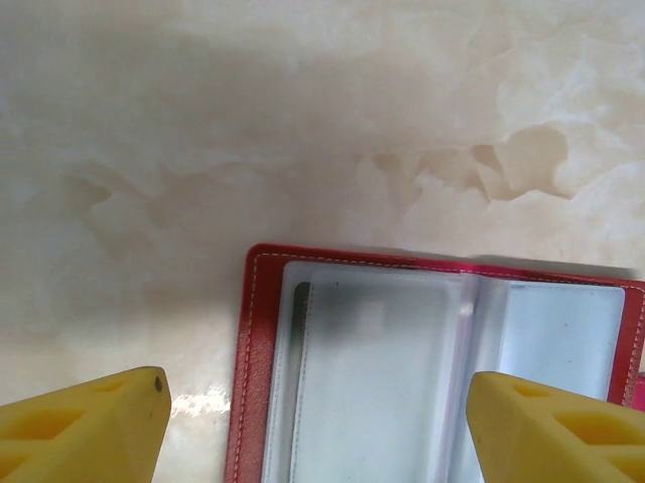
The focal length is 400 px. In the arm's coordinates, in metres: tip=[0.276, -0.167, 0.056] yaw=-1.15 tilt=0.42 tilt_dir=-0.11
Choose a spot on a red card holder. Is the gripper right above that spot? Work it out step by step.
Red card holder: pixel (267, 261)
Where the gripper would land: (291, 335)
Offset right in the image ≈ -0.008 m
Offset up in the image ≈ 0.026 m
Image right, in the arm's axes = (cos(yaw), sin(yaw)) = (cos(-1.15), sin(-1.15)) = (0.408, -0.913)
Image up, in the arm's axes = (-sin(yaw), cos(yaw)) = (0.913, 0.408)
Move = offset right × image right + offset up × image up = -0.008 × (0.408, -0.913) + 0.026 × (0.913, 0.408) = (0.020, 0.018) m
New position = tip + move = (0.276, -0.167) + (0.020, 0.018) = (0.296, -0.149) m
Distance to move = √(0.020² + 0.018²) = 0.027 m
Lined up (within 0.02 m)? 0.027 ≥ 0.02, so no
